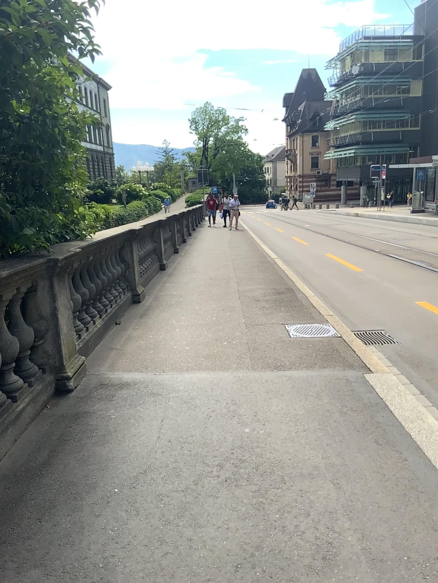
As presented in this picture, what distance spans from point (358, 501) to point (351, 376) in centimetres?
169

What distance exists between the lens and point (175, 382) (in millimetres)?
3885

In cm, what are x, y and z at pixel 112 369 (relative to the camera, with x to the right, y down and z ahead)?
(-92, 73, 420)

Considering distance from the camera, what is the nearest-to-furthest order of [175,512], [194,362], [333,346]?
1. [175,512]
2. [194,362]
3. [333,346]

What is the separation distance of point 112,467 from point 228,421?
0.85 metres

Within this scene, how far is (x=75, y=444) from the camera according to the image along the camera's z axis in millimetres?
2924

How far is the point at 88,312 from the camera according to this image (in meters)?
4.73

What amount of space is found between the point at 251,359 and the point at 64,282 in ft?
5.89

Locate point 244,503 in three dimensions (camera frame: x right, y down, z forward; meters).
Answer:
(0.13, 1.06, 2.34)

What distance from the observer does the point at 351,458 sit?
2754 mm

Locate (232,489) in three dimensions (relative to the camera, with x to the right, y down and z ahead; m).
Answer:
(0.07, 1.04, 2.45)

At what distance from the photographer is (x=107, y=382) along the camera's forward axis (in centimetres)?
391

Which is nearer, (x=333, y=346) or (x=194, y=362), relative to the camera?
(x=194, y=362)

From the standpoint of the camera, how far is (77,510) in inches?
90.7

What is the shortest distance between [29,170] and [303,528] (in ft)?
9.46

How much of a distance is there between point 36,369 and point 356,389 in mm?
2364

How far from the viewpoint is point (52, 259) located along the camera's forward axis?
3.46 metres

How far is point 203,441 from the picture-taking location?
294 cm

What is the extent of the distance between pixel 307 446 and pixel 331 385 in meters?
0.99

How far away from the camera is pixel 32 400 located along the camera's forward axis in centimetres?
326

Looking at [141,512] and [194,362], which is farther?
[194,362]

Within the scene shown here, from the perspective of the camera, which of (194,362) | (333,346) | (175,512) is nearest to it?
(175,512)

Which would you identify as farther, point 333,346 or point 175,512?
point 333,346
